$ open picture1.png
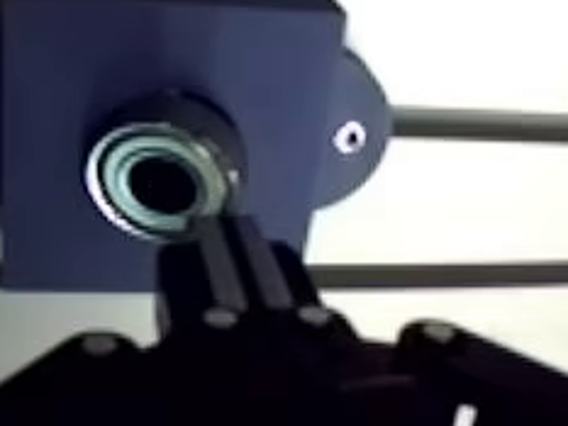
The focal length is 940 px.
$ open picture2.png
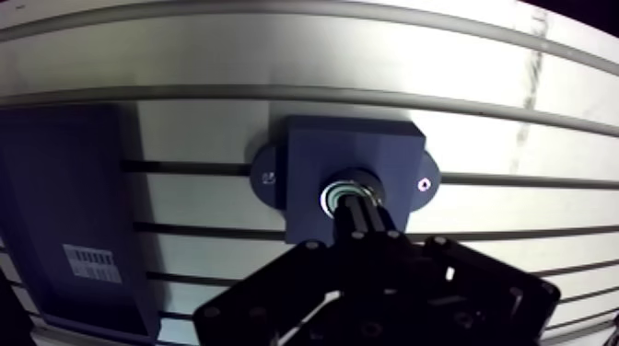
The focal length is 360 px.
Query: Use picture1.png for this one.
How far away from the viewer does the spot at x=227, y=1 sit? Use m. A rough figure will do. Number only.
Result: 0.20
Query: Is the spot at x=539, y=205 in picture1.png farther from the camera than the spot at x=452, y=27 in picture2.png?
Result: yes
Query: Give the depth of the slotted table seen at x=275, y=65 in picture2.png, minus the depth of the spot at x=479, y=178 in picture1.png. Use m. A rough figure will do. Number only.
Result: -0.08
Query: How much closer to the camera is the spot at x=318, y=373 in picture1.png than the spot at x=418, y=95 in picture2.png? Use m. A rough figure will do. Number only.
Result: 0.07
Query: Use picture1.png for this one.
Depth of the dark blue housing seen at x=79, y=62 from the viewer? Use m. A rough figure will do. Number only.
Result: 0.19
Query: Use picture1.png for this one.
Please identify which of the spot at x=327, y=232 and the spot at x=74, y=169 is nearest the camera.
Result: spot at x=74, y=169
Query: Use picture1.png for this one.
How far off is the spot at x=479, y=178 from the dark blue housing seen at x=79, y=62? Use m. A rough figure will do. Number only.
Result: 0.12
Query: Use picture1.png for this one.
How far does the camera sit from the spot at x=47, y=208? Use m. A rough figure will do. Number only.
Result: 0.21
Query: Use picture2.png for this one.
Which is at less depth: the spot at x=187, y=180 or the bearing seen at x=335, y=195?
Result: bearing seen at x=335, y=195
